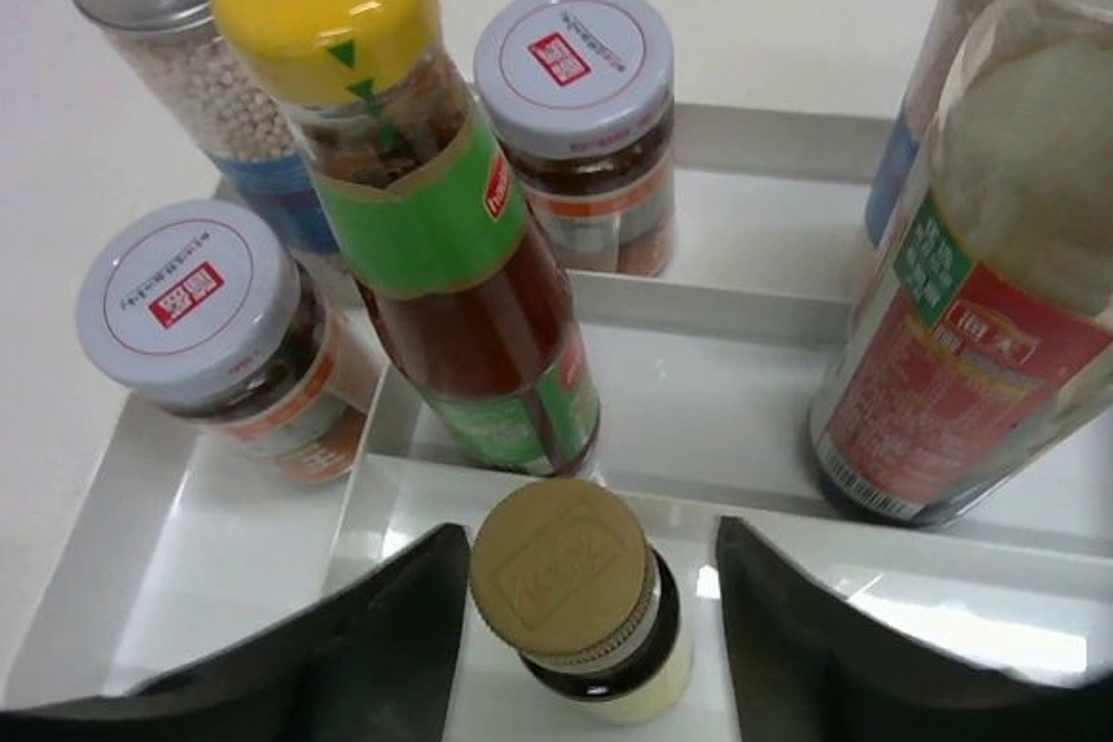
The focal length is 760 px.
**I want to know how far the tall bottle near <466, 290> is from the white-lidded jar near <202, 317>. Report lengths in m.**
approx 0.094 metres

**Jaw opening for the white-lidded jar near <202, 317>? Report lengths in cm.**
Around 5.6 centimetres, I'd say.

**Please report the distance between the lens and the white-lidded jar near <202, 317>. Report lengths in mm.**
About 206 millimetres.

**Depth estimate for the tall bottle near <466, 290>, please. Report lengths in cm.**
That's 16.1 centimetres.

